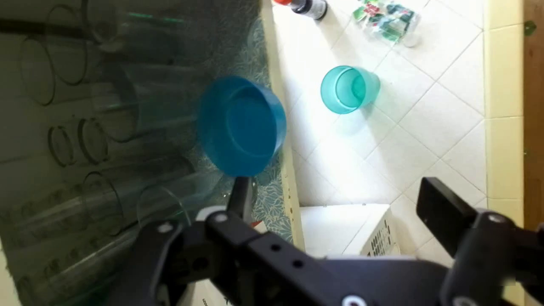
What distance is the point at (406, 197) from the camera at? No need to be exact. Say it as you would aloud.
sixty-eight centimetres
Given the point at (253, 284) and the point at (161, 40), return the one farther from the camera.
the point at (161, 40)
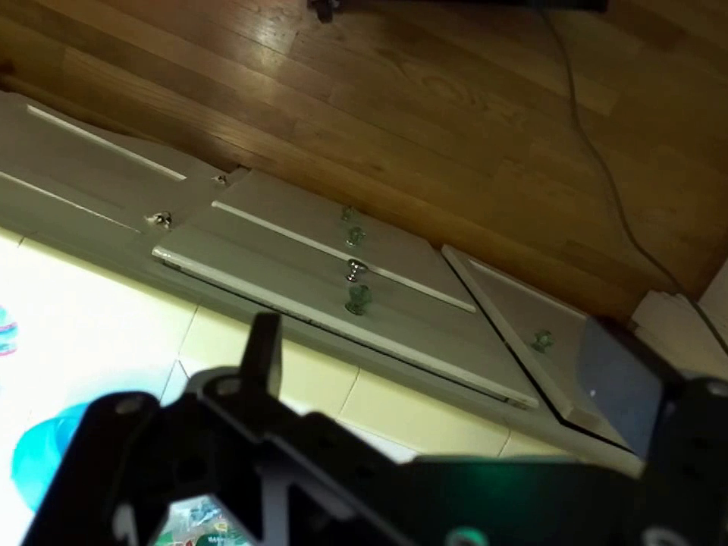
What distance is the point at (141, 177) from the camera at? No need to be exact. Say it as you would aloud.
eighty-two centimetres
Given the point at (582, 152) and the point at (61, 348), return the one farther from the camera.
the point at (582, 152)
